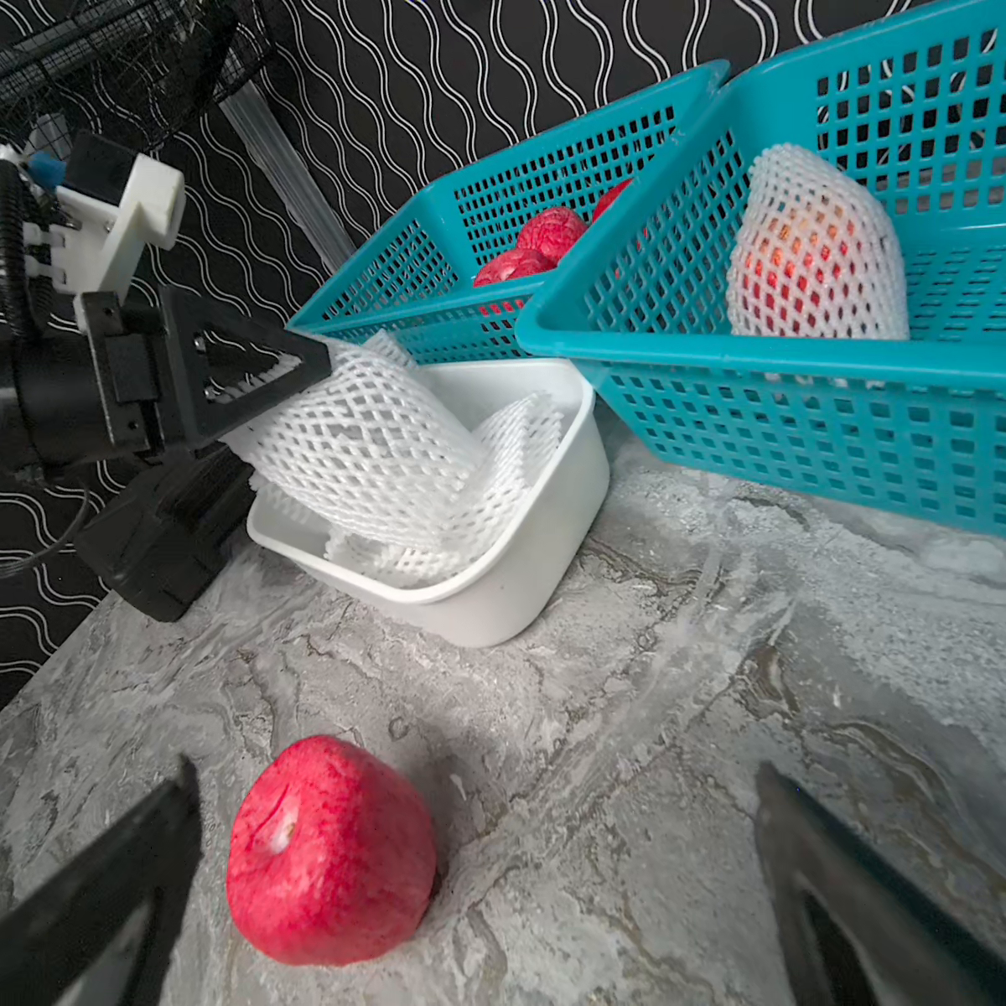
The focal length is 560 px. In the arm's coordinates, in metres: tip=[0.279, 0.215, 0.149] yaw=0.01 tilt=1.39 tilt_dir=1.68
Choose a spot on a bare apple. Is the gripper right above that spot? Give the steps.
Bare apple: at (332, 848)
Spot straight below the gripper: below the image
Gap right in the image: about -0.098 m
Gap up in the image: about 0.037 m
Image right, in the arm's axes = (cos(yaw), sin(yaw)) = (cos(0.01), sin(0.01)) = (1.000, 0.010)
Image up, in the arm's axes = (-sin(yaw), cos(yaw)) = (-0.010, 1.000)
Move = gap right * image right + gap up * image up = -0.098 * (1.000, 0.010) + 0.037 * (-0.010, 1.000) = (-0.098, 0.036) m
New position = tip + move = (0.279, 0.215) + (-0.098, 0.036) = (0.181, 0.251) m
Length of the move = sqrt((-0.098)^2 + 0.036^2) = 0.104 m
Lined up (within 0.02 m)? 0.104 >= 0.02, so no
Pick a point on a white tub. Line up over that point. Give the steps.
White tub: at (521, 576)
Spot straight below the gripper: below the image
Gap right in the image: about -0.031 m
Gap up in the image: about 0.143 m
Image right, in the arm's axes = (cos(yaw), sin(yaw)) = (cos(0.01), sin(0.01)) = (1.000, 0.010)
Image up, in the arm's axes = (-sin(yaw), cos(yaw)) = (-0.010, 1.000)
Move = gap right * image right + gap up * image up = -0.031 * (1.000, 0.010) + 0.143 * (-0.010, 1.000) = (-0.032, 0.143) m
New position = tip + move = (0.279, 0.215) + (-0.032, 0.143) = (0.247, 0.358) m
Length of the move = sqrt((-0.032)^2 + 0.143^2) = 0.147 m
Already lined up (within 0.02 m)? 0.147 >= 0.02, so no
